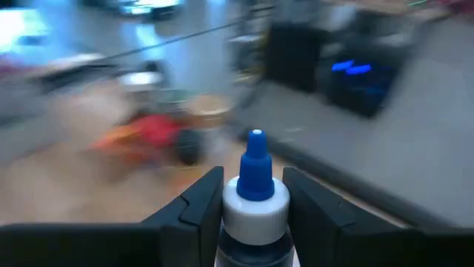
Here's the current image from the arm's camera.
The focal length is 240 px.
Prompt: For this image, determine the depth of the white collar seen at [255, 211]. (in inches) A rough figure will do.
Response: 3 in

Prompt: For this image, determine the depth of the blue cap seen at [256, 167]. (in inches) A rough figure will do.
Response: 3 in

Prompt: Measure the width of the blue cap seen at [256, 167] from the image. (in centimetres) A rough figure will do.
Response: 1 cm

